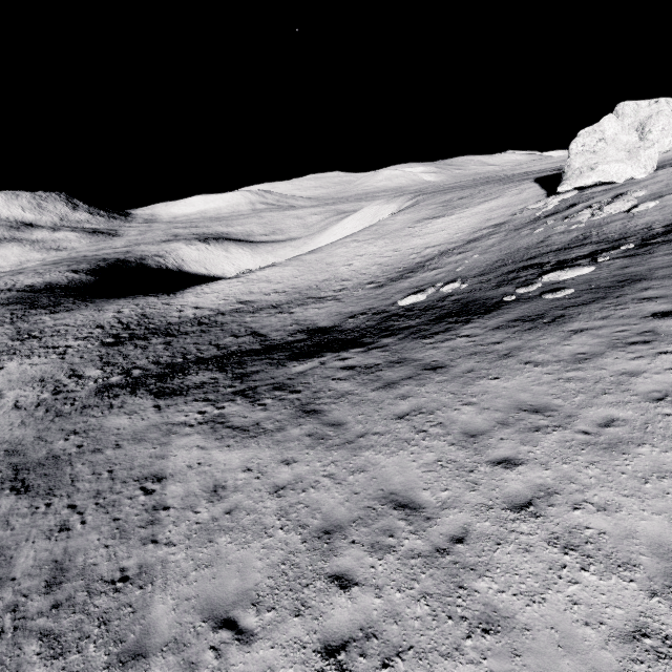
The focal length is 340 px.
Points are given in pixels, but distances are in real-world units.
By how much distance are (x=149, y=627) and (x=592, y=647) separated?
7.81 m

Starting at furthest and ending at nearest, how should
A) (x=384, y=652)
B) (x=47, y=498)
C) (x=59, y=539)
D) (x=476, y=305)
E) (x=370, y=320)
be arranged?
(x=370, y=320) → (x=476, y=305) → (x=47, y=498) → (x=59, y=539) → (x=384, y=652)

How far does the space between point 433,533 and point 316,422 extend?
5.72 m

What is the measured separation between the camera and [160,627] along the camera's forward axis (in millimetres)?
6766

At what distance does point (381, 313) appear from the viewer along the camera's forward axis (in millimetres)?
22469

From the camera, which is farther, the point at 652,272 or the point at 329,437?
the point at 652,272

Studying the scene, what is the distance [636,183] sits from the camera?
91.1 ft

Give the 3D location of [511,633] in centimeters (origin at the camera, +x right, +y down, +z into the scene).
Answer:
(258, 437, 494)

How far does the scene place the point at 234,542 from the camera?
8.05m

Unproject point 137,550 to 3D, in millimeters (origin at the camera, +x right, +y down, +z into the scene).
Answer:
(-5205, 5617, 8789)

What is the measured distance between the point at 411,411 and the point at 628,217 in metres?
21.0

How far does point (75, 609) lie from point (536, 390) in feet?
40.9

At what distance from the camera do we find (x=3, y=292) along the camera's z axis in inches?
2564

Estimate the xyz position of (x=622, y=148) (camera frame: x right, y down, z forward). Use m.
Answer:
(26.07, -17.07, 30.61)

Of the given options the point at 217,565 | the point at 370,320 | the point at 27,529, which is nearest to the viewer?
the point at 217,565

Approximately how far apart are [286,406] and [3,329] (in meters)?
49.0

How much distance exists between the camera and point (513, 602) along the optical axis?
5254 millimetres

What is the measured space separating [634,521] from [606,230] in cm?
2091

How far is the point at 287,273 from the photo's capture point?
48.7m

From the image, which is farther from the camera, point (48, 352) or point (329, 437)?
point (48, 352)

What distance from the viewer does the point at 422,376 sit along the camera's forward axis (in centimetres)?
1197

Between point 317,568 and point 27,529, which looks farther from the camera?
point 27,529

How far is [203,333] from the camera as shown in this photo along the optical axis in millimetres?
31688
